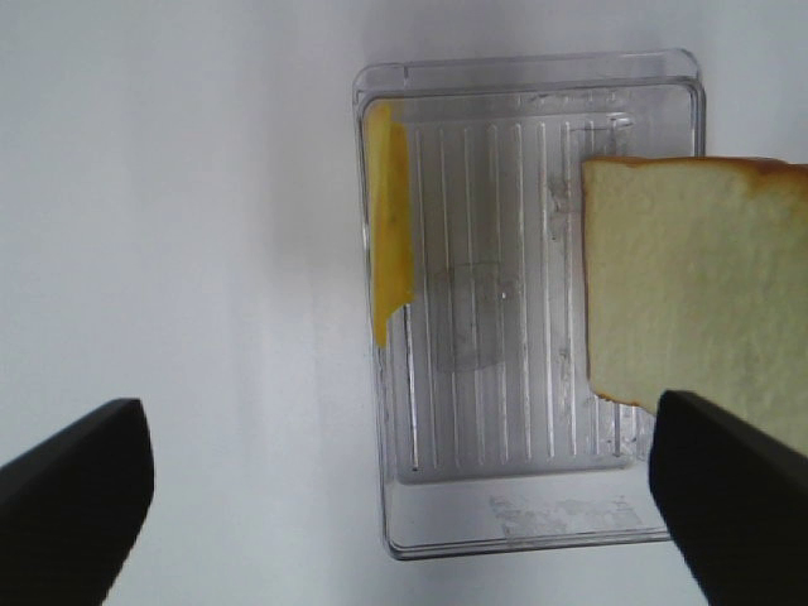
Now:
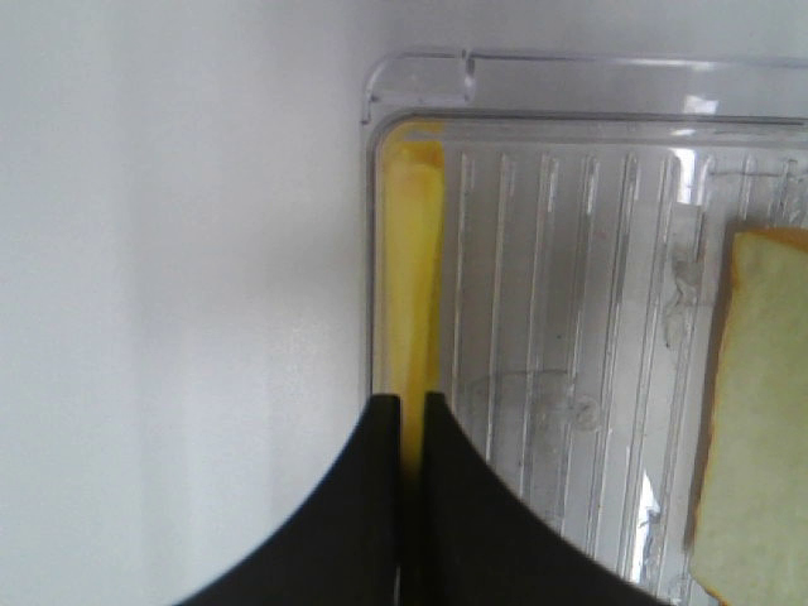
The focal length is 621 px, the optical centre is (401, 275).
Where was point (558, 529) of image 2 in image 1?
[502, 368]
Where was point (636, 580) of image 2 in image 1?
[559, 401]
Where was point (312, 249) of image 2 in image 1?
[331, 196]
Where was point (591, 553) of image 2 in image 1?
[525, 383]
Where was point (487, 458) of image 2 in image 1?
[451, 323]
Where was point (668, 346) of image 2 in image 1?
[554, 239]
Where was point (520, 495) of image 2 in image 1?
[475, 346]
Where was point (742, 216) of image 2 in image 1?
[589, 155]
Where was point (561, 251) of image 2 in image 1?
[481, 186]
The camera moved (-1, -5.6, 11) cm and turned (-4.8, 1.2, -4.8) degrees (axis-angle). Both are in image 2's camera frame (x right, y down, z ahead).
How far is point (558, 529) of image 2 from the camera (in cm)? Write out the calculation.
Same point in image 1: (502, 368)
Lens distortion: small
With the camera's turn undone = (502, 368) rotated by (4.8, -1.2, 4.8) degrees = (482, 323)
Disparity in y = 323 - 529 = -206 px
Pixels from centre = 323 - 275 = 48 px
Depth = (focal length * move down - pixels from centre * move ahead) / disparity = (621 * (-5.6) - 48 * 11) / (-206) = (-3477.6 - 528) / (-206) = -4005.6 / (-206) = 19.4 cm
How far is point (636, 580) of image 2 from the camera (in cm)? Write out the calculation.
Same point in image 1: (559, 401)
Lens distortion: small
With the camera's turn undone = (559, 401) rotated by (4.8, -1.2, 4.8) degrees = (534, 359)
Disparity in y = 359 - 580 = -221 px
Pixels from centre = 359 - 275 = 84 px
Depth = (focal length * move down - pixels from centre * move ahead) / disparity = (621 * (-5.6) - 84 * 11) / (-221) = (-3477.6 - 924) / (-221) = -4401.6 / (-221) = 19.9 cm
